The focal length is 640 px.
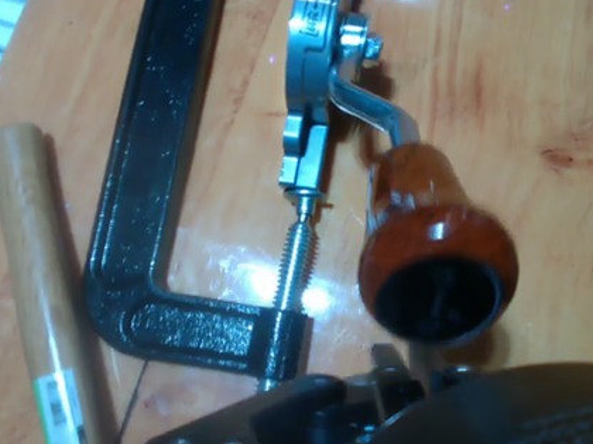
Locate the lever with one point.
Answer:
(377, 107)

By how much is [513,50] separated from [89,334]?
0.30 m

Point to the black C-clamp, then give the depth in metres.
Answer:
[147,213], 0.373 metres

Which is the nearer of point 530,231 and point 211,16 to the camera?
point 530,231

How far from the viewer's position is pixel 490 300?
0.575 ft

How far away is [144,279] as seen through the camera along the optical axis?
1.195ft

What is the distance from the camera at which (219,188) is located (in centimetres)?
38.6

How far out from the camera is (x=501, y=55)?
0.38m

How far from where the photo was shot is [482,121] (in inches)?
14.83

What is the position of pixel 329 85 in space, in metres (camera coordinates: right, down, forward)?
(0.015, -0.064, 0.296)

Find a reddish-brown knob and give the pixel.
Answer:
[434, 247]

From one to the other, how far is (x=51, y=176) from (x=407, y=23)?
0.24m

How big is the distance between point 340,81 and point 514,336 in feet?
0.57

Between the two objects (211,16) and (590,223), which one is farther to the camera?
(211,16)

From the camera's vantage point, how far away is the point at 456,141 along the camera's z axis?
37.6cm

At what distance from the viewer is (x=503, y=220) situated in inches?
14.32

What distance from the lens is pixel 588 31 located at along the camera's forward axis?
0.38 metres

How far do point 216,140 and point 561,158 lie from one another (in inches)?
7.98

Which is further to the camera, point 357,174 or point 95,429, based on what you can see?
point 357,174

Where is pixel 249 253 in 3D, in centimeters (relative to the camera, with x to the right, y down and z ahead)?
(-2.8, 1.8, 37.6)
